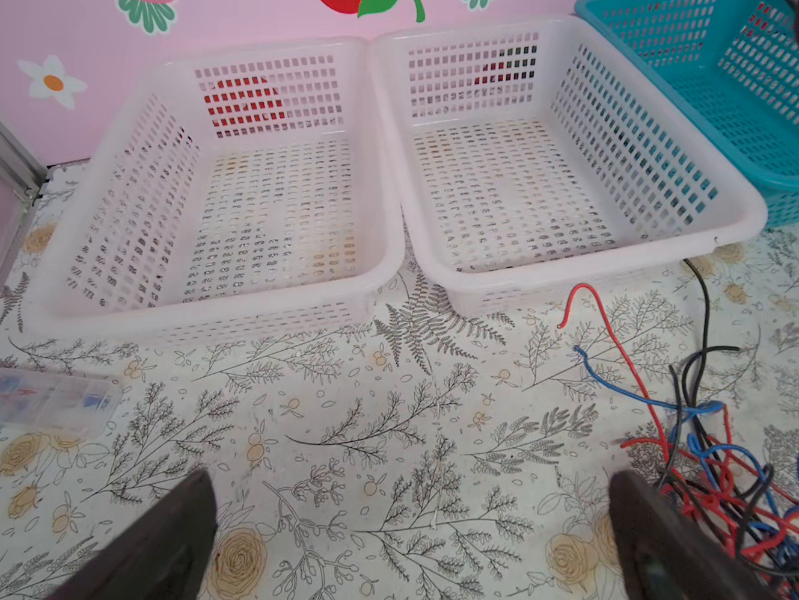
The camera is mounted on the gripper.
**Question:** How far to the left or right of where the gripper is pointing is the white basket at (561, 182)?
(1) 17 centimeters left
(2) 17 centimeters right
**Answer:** (2)

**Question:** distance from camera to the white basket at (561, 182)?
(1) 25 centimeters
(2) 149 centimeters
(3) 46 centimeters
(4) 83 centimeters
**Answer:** (3)

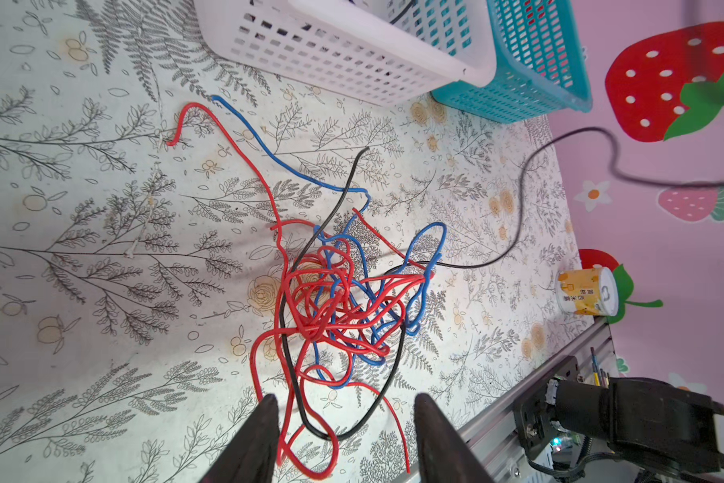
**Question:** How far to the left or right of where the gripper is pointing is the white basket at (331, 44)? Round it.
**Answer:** 1 centimeter left

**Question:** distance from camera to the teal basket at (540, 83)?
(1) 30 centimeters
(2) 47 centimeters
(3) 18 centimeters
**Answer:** (1)

